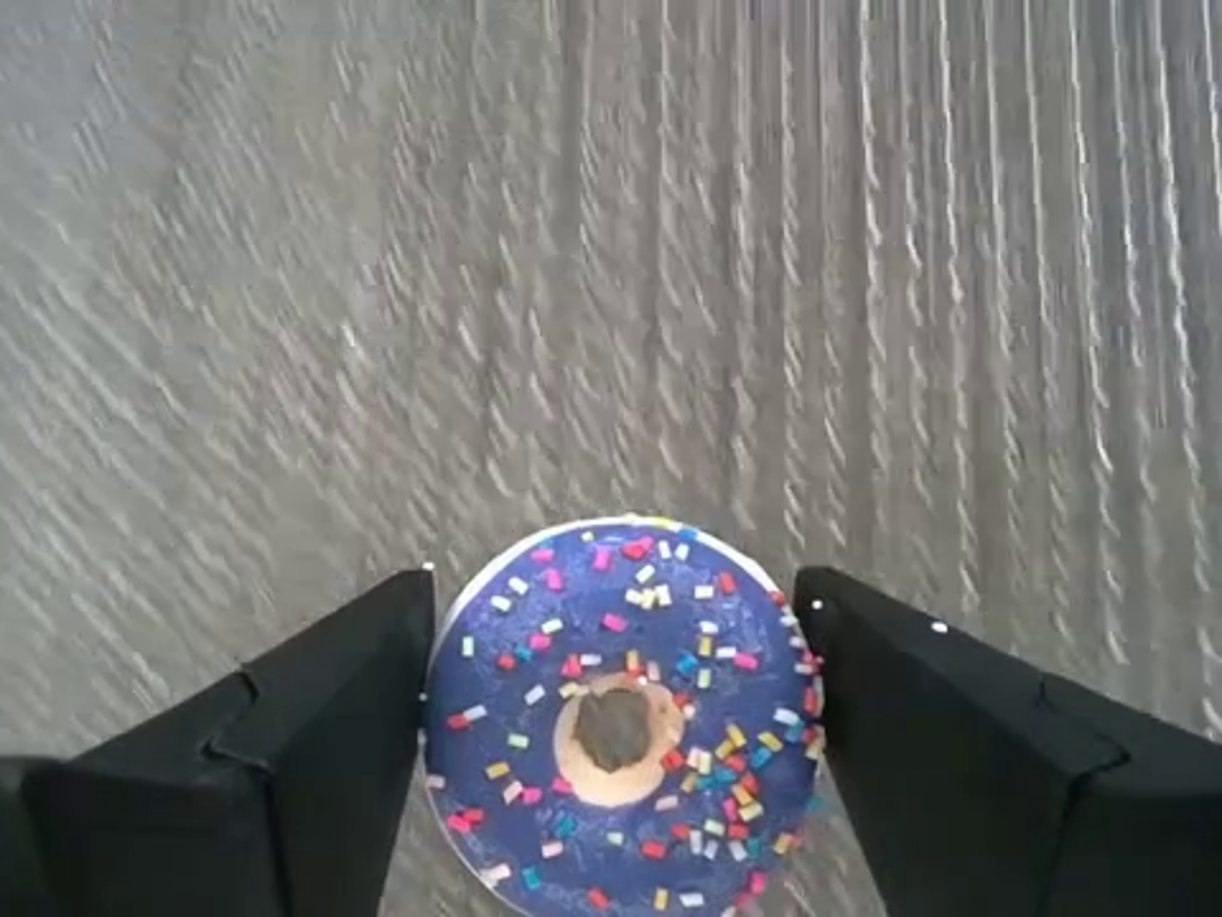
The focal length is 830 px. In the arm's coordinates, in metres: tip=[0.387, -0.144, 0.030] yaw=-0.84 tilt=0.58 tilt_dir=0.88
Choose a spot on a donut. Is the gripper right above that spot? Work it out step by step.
Donut: at (627, 683)
Where the gripper would land: (621, 612)
Error right in the image: about 0.001 m
Error up in the image: about -0.009 m
Image right, in the arm's axes = (cos(yaw), sin(yaw)) = (cos(-0.84), sin(-0.84)) = (0.667, -0.745)
Image up, in the arm's axes = (-sin(yaw), cos(yaw)) = (0.745, 0.667)
Move = error right * image right + error up * image up = 0.001 * (0.667, -0.745) + (-0.009) * (0.745, 0.667) = (-0.006, -0.007) m
New position = tip + move = (0.387, -0.144) + (-0.006, -0.007) = (0.381, -0.151) m
Distance to move = sqrt((-0.006)^2 + (-0.007)^2) = 0.009 m
Lined up (within 0.02 m)? 0.009 < 0.02, so yes
